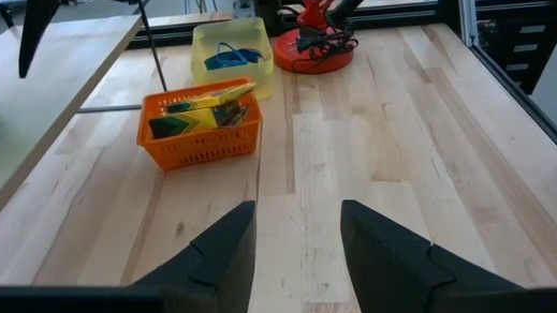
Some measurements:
For the log: distance between the orange tray at column 204, row 149 and the surface at column 451, row 112? Tell me briefly.
About 34.8 cm, straight-line.
For the log: distance between the surface at column 99, row 189 and the surface at column 426, row 10? Tell me briefly.
About 70.3 cm, straight-line.
For the log: distance between the surface at column 348, row 13 and the surface at column 336, row 232? Tell me briefly.
About 49.2 cm, straight-line.
For the log: distance between the surface at column 131, row 30 and the surface at column 37, row 80? Tell me briefly.
About 13.6 cm, straight-line.
Depth check: is the orange tray at column 204, row 149 in front of the surface at column 348, row 13 from the camera's point of view? Yes or no?
yes
Camera distance of the surface at column 99, row 189? Tell me briefly.
The surface at column 99, row 189 sits about 43.3 cm away.
Work out which of the surface at column 451, row 112 and the surface at column 336, row 232 is closer to the camera. Tell me briefly.
The surface at column 336, row 232 is closest.
